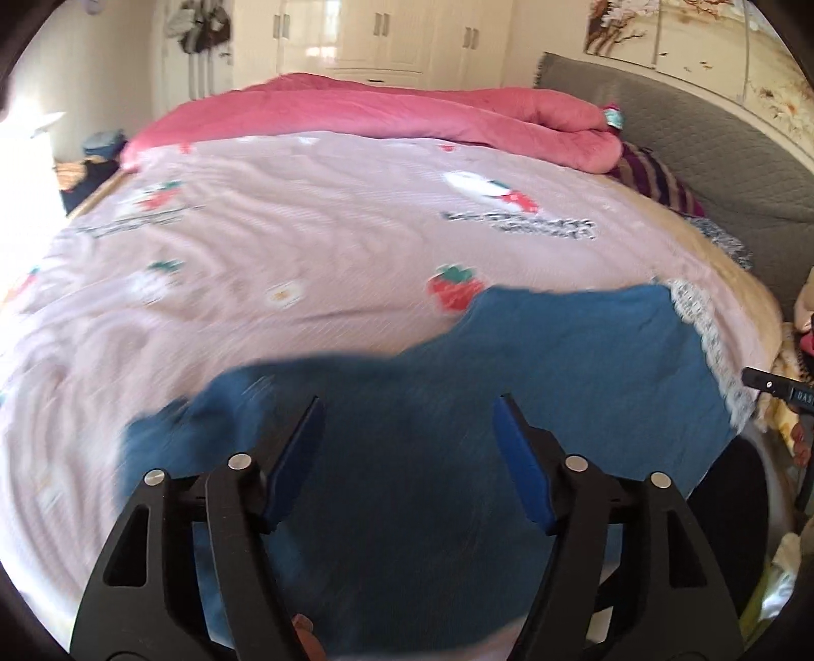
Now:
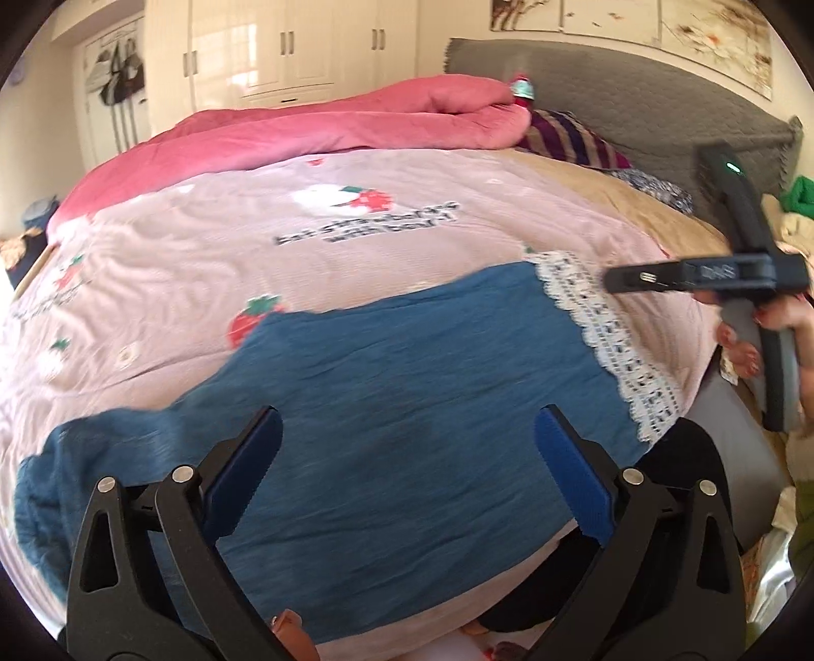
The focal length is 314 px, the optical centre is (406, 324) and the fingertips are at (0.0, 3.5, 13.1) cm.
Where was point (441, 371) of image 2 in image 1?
[630, 360]
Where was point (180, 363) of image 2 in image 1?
[373, 315]
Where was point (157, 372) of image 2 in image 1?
[345, 322]
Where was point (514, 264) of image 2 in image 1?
[655, 286]
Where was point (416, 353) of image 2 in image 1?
[614, 343]
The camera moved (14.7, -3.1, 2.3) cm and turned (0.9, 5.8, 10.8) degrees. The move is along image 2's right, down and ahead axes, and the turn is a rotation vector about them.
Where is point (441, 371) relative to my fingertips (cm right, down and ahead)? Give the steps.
In image 1: (630, 360)
Lens distortion: too large to triangulate
Depth by eye ≈ 21.1 cm
Right of the camera = (x - centre x) · depth / focal length = (441 - 406) · 21.1 / 314 = 2.4 cm
Down from the camera = (y - centre y) · depth / focal length = (371 - 324) · 21.1 / 314 = 3.2 cm
From the fingertips = (right, down, depth) - fingertips = (2.4, 3.2, 21.1) - (0.0, 3.5, 13.1) = (2.4, -0.3, 8.0) cm
If I closed now, would that point be between the fingertips? no
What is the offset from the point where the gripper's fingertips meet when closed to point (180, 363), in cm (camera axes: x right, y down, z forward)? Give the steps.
In image 1: (373, 315)
Lens distortion: too large to triangulate
Depth by eye ≈ 21.8 cm
Right of the camera ≈ -19.5 cm
Down from the camera ≈ 3.4 cm
From the fingertips = (right, down, depth) - fingertips = (-19.5, 3.4, 21.8) - (0.0, 3.5, 13.1) = (-19.5, -0.1, 8.7) cm
If I closed now, would that point be between the fingertips? no
